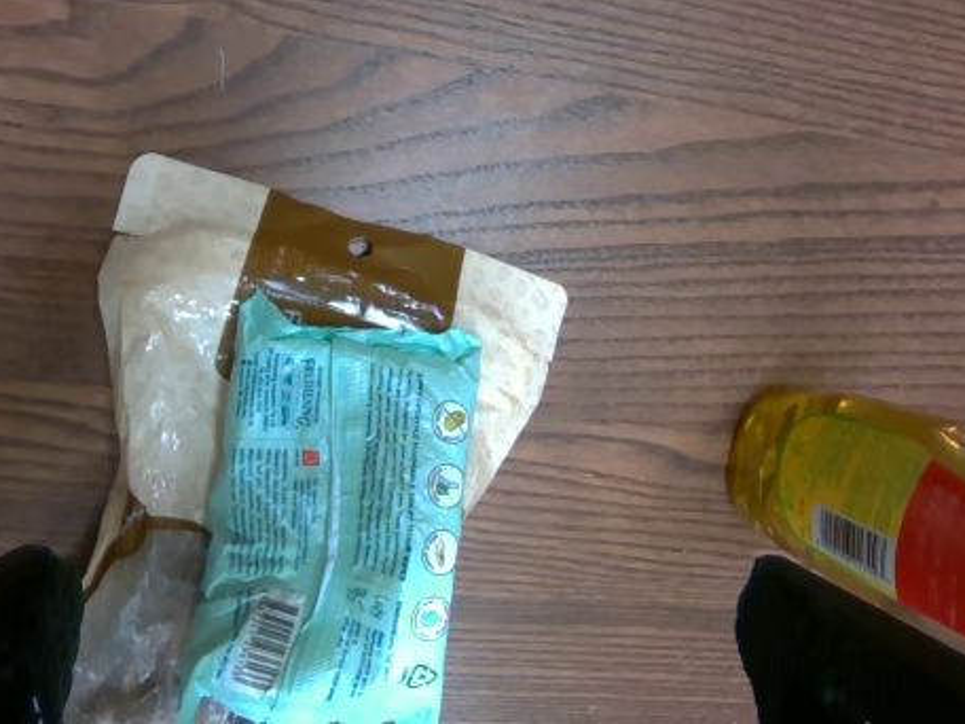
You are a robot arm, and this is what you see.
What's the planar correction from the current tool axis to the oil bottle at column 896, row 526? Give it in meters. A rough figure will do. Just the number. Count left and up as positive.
-0.15, -0.07
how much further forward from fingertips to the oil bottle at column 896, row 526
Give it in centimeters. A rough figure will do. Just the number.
9
